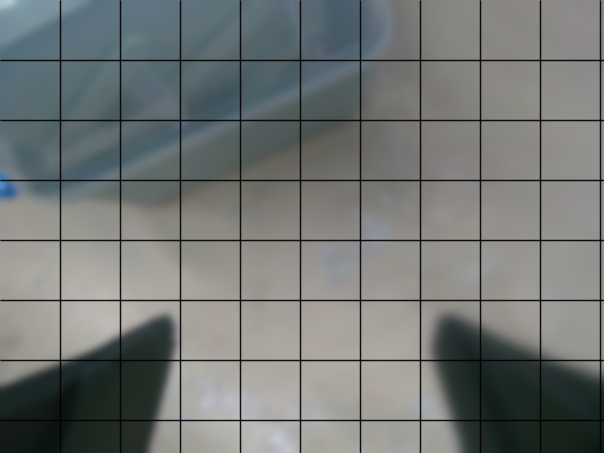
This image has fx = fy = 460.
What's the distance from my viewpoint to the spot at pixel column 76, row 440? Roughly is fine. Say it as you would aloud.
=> Eight centimetres.
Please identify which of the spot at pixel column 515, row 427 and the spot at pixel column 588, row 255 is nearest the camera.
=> The spot at pixel column 515, row 427.
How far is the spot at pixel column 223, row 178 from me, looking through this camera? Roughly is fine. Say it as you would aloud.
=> Thirty-five centimetres.
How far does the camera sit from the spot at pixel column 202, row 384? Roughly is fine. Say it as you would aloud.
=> Thirty-three centimetres.
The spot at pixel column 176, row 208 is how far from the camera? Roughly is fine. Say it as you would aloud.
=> Thirty-five centimetres.
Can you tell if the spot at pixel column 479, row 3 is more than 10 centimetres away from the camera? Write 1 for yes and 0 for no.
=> 1
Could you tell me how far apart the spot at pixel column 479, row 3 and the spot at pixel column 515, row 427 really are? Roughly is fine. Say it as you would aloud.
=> Thirty-four centimetres.
